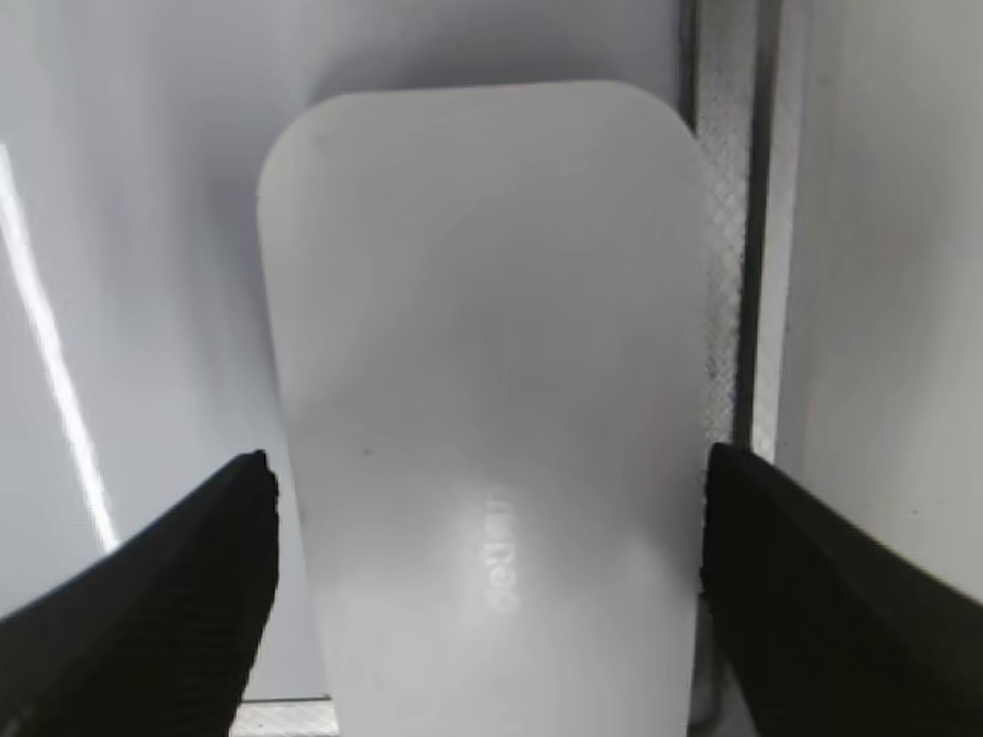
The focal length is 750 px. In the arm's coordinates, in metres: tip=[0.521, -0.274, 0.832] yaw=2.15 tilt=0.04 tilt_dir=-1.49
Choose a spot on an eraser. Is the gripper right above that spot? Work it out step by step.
Eraser: at (492, 369)
Spot straight below the gripper: (487, 499)
Error right in the image: about 0.001 m
Error up in the image: about 0.023 m
Image right, in the arm's axes = (cos(yaw), sin(yaw)) = (cos(2.15), sin(2.15)) = (-0.547, 0.837)
Image up, in the arm's axes = (-sin(yaw), cos(yaw)) = (-0.837, -0.547)
Move = error right * image right + error up * image up = 0.001 * (-0.547, 0.837) + 0.023 * (-0.837, -0.547) = (-0.020, -0.012) m
New position = tip + move = (0.521, -0.274) + (-0.020, -0.012) = (0.501, -0.286) m
Distance to move = sqrt((-0.020)^2 + (-0.012)^2) = 0.023 m
Lined up (within 0.02 m)? 0.023 >= 0.02, so no
